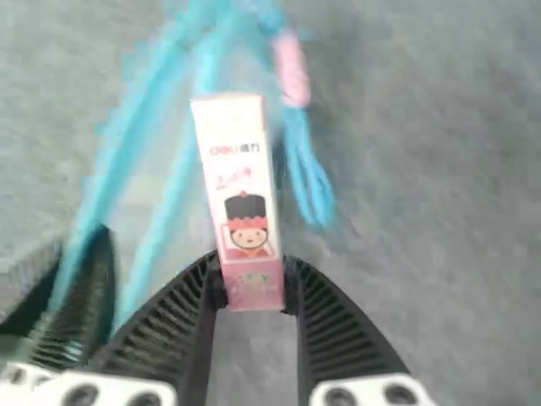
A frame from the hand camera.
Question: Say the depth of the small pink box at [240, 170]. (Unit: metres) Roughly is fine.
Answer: 0.11 m

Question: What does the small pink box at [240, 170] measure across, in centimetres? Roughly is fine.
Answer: 2 cm

